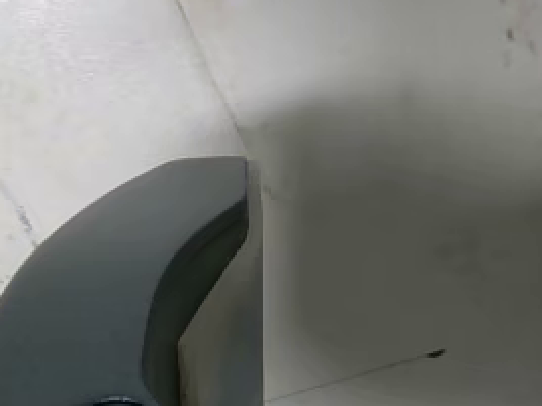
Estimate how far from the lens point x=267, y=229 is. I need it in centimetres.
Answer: 19.4 centimetres
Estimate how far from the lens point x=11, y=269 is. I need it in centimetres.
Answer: 19.8 centimetres
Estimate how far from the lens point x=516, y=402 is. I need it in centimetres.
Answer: 21.7 centimetres
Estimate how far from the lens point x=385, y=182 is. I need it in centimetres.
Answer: 18.8 centimetres
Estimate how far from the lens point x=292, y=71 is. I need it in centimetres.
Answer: 17.7 centimetres
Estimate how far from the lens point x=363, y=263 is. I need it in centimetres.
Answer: 19.8 centimetres
